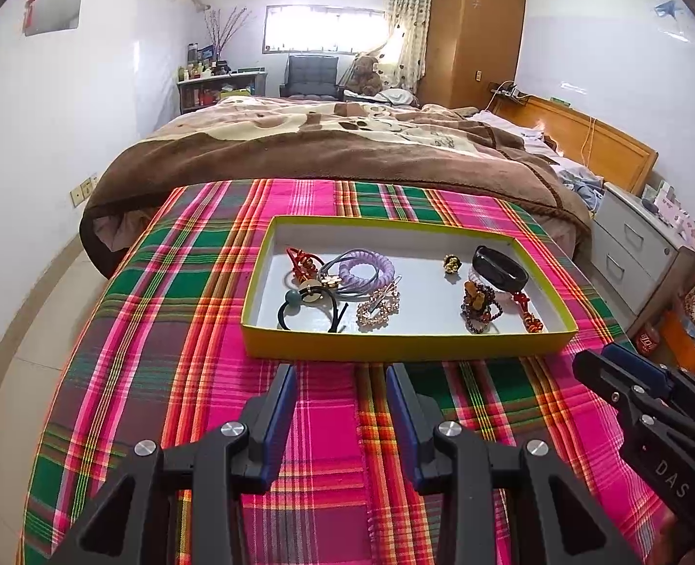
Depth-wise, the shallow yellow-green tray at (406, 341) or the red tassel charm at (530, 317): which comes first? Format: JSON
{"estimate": "shallow yellow-green tray"}
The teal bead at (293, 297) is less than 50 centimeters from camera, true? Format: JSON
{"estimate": true}
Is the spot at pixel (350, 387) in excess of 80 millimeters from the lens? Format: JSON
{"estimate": true}
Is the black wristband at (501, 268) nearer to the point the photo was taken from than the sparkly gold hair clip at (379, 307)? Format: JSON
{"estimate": false}
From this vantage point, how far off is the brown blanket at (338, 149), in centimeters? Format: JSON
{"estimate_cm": 79}
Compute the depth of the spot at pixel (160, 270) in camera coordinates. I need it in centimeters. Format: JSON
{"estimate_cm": 26}
